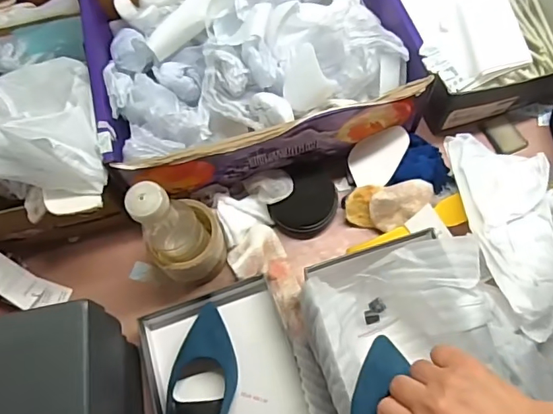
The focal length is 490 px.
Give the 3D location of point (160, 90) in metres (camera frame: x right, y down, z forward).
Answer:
(-0.146, -0.147, 0.610)

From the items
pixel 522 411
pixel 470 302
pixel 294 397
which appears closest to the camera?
pixel 522 411

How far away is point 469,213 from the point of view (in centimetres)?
58.7

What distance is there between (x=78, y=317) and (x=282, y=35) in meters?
0.417

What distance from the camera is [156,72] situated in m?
0.627

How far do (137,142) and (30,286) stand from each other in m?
0.249

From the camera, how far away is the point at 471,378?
1.166ft

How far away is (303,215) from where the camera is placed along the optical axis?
0.650m

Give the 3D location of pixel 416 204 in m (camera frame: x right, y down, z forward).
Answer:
(0.180, -0.004, 0.622)

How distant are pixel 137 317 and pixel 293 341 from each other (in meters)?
0.188

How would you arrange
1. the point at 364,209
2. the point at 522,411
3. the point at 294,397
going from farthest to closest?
the point at 364,209 → the point at 294,397 → the point at 522,411

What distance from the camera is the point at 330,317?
0.519 metres

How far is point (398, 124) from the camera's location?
0.634 meters

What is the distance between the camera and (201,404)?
573 mm

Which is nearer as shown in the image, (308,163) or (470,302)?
(470,302)

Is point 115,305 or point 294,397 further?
point 115,305

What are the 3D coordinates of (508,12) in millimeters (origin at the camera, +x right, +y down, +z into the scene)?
(348, -291, 706)

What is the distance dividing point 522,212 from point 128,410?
0.503 m

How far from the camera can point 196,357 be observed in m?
0.572

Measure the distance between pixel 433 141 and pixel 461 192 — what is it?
132 millimetres

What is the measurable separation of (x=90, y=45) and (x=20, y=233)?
264 mm

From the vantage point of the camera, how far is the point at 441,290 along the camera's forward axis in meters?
0.521
